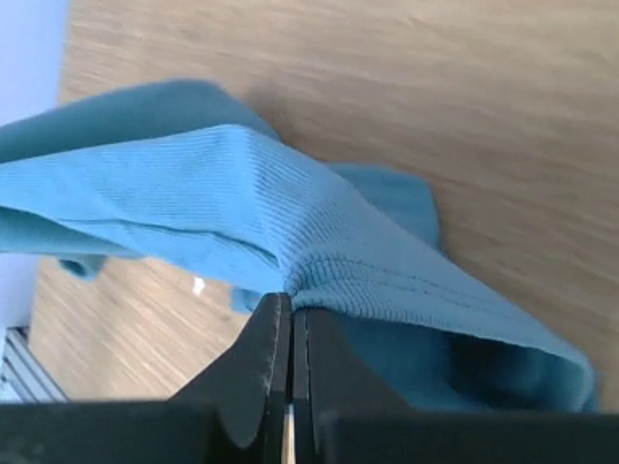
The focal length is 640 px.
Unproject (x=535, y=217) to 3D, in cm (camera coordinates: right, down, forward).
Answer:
(11.5, -0.7, 32.3)

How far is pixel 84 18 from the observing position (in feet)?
2.308

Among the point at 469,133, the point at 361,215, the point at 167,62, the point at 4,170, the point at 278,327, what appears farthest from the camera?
the point at 167,62

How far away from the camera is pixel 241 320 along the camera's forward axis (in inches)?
19.75

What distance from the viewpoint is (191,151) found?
0.779 feet

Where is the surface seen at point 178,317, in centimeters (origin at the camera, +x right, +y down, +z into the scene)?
(-11.8, 7.7, 56.9)

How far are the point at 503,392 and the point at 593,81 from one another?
153mm

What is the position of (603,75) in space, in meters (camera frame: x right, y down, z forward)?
(0.139, -0.074, 0.297)

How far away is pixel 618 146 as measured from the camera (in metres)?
0.293

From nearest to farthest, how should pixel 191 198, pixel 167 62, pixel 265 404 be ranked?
1. pixel 265 404
2. pixel 191 198
3. pixel 167 62

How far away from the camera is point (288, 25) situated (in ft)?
1.502

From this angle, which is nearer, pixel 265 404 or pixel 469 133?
pixel 265 404

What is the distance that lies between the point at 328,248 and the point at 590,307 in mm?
191

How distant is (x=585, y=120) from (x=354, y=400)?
0.267 m

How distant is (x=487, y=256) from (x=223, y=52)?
0.288 m

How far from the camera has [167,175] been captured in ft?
0.805

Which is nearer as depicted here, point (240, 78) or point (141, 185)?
point (141, 185)

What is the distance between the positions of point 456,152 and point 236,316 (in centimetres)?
23.5

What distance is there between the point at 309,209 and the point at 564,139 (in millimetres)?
184

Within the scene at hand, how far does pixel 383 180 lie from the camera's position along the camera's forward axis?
0.370 metres

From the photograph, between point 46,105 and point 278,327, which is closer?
point 278,327

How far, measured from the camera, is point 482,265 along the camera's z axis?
345 millimetres

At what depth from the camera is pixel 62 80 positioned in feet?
2.450
